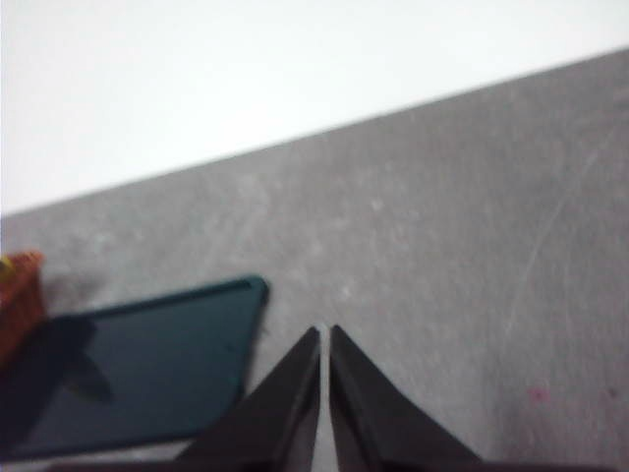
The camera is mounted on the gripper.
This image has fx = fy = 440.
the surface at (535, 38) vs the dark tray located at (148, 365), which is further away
the surface at (535, 38)

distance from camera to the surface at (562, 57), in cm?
63.2 cm

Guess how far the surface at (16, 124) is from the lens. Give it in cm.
78.2 cm

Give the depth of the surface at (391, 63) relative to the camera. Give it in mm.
660 mm

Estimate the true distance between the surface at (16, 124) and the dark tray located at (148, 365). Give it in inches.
25.3 in

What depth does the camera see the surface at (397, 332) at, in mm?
322 mm

